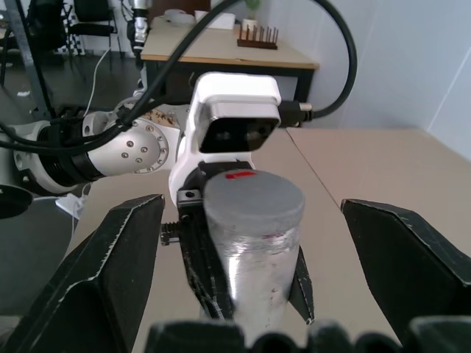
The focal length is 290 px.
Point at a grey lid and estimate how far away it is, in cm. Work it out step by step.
Position in the image: (255, 198)
Edges: (204, 202), (304, 202)
Size in the image = 304 − 204 = 100 px
Physical size ≈ 4.1 cm
Depth = focal length × physical size ÷ size in the image = 290 × 4.1 ÷ 100 = 11.9 cm
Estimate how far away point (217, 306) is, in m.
0.115
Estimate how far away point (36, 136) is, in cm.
24.1
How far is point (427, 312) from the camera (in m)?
0.065
